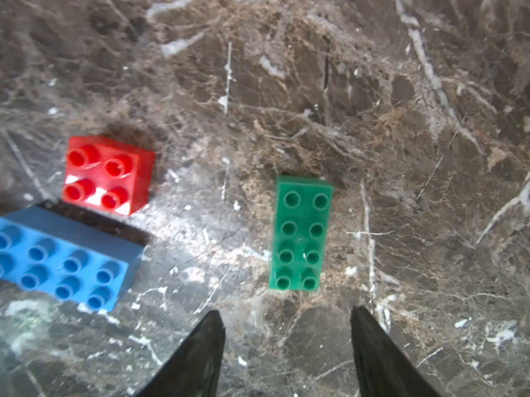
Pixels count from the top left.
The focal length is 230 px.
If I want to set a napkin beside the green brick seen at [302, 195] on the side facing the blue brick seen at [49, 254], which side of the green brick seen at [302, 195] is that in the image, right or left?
Left
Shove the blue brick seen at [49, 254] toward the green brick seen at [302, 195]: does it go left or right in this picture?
Right
